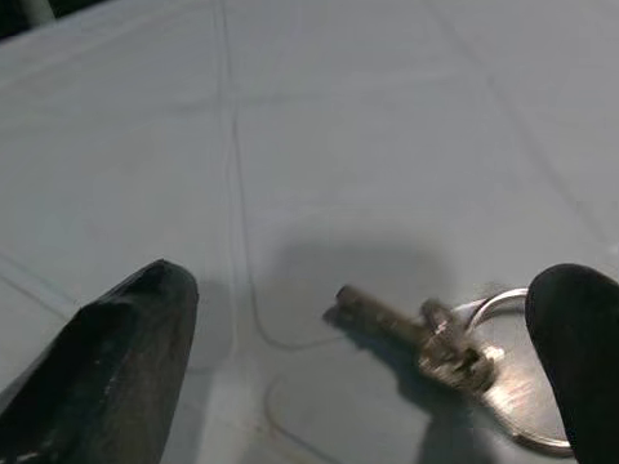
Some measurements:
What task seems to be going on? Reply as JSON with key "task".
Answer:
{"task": "picking up a small metal object with a ring attached"}
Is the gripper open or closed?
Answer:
It is open.
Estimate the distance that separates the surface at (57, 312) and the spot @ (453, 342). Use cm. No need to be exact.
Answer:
Around 10 centimeters, point to point.
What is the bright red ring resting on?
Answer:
The ring is silvery metal, not bright red, and it rests on a pale, marked surface.
